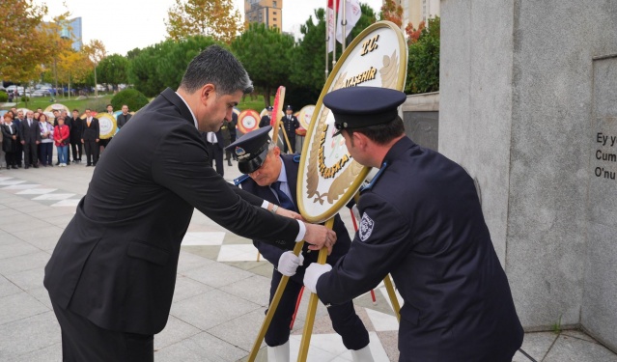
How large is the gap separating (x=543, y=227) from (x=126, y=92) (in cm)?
2911

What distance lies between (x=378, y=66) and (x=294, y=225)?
90 centimetres

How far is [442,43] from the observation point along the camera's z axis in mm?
4875

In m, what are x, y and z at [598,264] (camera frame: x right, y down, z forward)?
(2.03, 0.58, 3.66)

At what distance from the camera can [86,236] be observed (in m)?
2.22

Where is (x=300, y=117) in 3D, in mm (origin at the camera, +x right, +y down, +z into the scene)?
(-264, -2181, 17859)

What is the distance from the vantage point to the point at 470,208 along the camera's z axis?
6.25 feet

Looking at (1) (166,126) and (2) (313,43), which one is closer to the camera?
(1) (166,126)

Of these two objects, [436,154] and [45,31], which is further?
[45,31]

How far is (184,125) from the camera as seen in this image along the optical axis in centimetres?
220

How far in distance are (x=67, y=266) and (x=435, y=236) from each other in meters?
1.55

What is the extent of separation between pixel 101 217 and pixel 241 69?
911 mm

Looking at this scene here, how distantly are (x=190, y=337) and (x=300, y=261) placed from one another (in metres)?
1.78

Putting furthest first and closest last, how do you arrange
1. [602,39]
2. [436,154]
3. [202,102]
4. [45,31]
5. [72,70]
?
[72,70] > [45,31] > [602,39] > [202,102] > [436,154]

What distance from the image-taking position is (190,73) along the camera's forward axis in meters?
2.37

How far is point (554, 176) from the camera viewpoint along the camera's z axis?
3.72 meters

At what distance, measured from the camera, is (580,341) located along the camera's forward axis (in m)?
3.71

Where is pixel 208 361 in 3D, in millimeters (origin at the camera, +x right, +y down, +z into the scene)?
(-720, 1295, 3742)

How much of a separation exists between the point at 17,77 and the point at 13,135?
7.33 metres

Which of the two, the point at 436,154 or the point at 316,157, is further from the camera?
the point at 316,157

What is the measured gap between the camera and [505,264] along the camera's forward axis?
3781 mm

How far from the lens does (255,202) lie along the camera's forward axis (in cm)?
311

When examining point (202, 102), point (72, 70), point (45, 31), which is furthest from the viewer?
point (72, 70)
